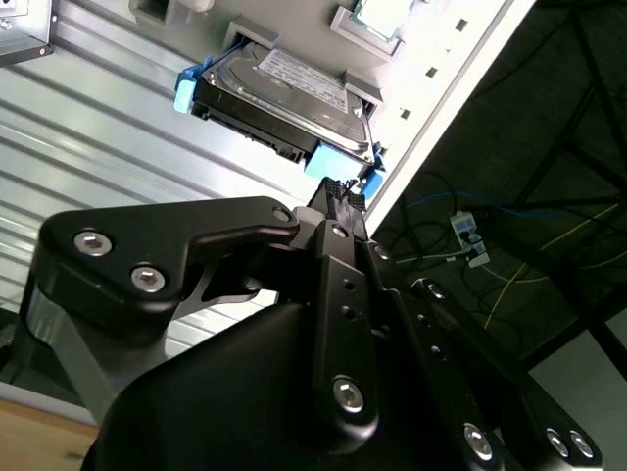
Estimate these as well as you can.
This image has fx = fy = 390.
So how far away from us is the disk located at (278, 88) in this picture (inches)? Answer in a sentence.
The estimated depth of the disk located at (278, 88) from the camera is 8.5 in.

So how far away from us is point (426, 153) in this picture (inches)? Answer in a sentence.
The estimated depth of point (426, 153) from the camera is 14.2 in.

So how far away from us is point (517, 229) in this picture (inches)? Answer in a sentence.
The estimated depth of point (517, 229) from the camera is 50.4 in.

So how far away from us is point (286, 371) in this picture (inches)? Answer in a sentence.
The estimated depth of point (286, 371) from the camera is 2.9 in.

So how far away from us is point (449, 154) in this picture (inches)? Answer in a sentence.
The estimated depth of point (449, 154) from the camera is 46.9 in.

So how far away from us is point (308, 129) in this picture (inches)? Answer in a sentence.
The estimated depth of point (308, 129) from the camera is 7.9 in.

